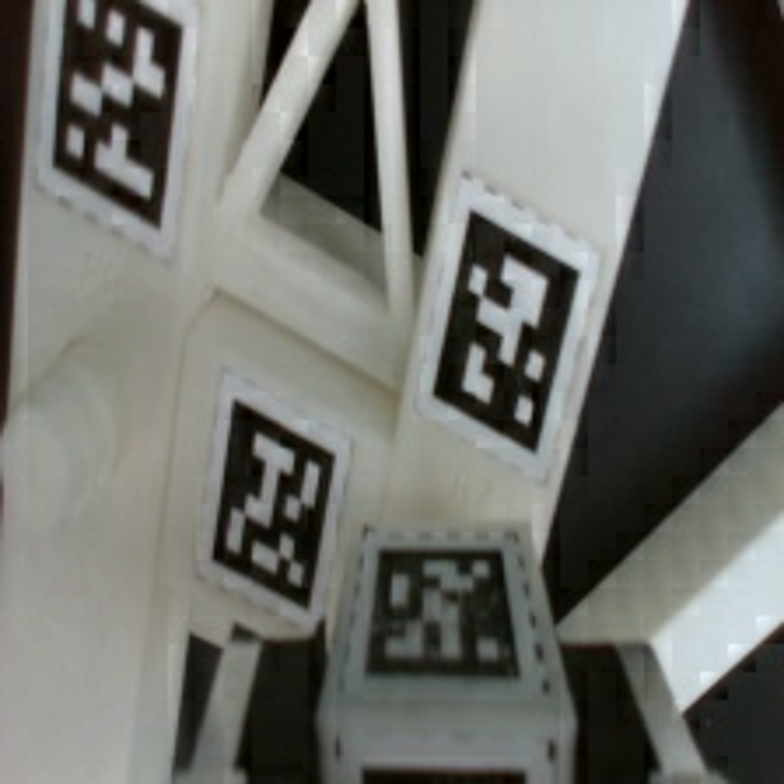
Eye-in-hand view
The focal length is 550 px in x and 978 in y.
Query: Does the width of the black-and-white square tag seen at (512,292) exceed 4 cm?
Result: No
